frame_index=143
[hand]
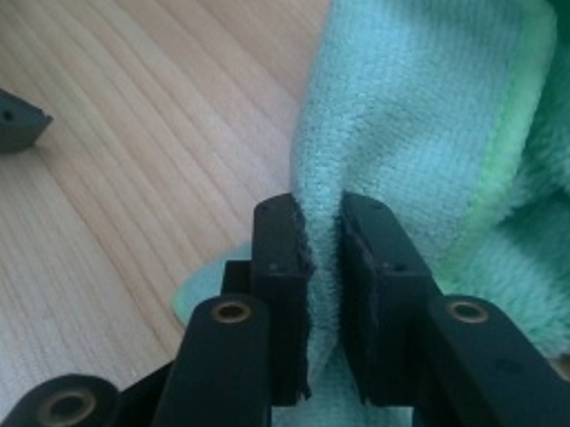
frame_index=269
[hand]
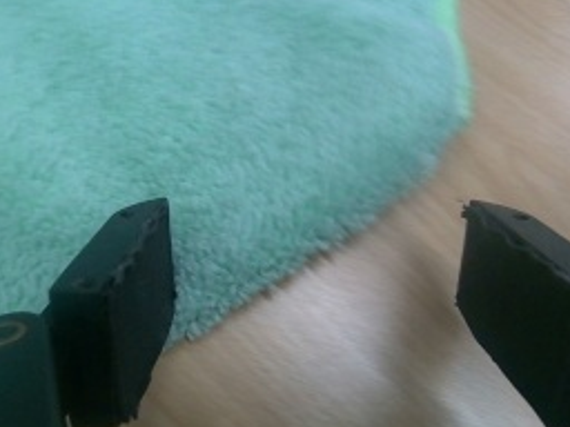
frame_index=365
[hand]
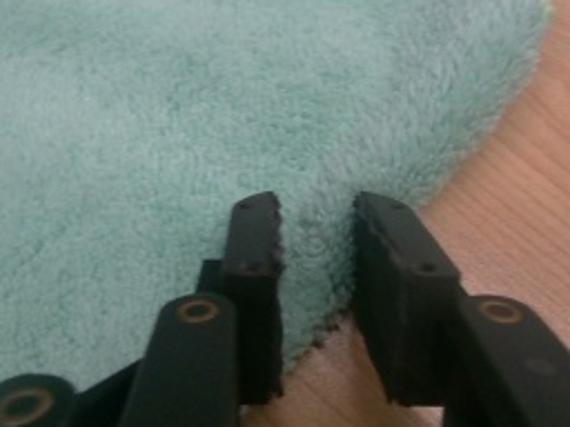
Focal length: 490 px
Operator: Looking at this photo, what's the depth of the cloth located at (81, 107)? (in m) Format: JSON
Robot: {"answer_m": 0.121}
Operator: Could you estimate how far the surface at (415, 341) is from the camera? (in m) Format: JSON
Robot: {"answer_m": 0.073}
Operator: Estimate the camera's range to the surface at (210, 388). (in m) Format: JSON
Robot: {"answer_m": 0.055}
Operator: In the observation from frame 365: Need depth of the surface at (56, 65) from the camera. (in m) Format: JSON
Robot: {"answer_m": 0.131}
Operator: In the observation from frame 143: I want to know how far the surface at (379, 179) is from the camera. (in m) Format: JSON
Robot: {"answer_m": 0.106}
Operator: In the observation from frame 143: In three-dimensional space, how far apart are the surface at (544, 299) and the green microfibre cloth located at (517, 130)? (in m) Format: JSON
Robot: {"answer_m": 0.037}
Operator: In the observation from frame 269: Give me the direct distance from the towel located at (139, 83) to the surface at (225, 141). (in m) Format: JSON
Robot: {"answer_m": 0.028}
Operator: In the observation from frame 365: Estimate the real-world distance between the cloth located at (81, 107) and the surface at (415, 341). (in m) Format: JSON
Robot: {"answer_m": 0.098}
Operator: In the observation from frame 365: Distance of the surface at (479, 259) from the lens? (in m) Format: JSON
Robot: {"answer_m": 0.112}
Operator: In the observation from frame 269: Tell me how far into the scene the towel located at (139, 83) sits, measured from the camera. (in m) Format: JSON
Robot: {"answer_m": 0.115}
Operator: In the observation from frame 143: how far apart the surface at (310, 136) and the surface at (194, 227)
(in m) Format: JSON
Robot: {"answer_m": 0.051}
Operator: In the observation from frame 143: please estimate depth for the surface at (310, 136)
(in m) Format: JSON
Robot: {"answer_m": 0.104}
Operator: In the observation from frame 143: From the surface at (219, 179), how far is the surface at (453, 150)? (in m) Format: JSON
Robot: {"answer_m": 0.069}
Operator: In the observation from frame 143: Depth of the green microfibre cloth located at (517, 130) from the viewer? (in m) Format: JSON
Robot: {"answer_m": 0.105}
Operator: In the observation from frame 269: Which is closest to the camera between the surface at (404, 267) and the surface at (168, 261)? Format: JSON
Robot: {"answer": "surface at (168, 261)"}
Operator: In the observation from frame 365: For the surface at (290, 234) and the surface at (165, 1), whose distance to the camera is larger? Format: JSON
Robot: {"answer": "surface at (165, 1)"}
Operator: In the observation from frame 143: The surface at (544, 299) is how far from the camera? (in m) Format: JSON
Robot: {"answer_m": 0.103}
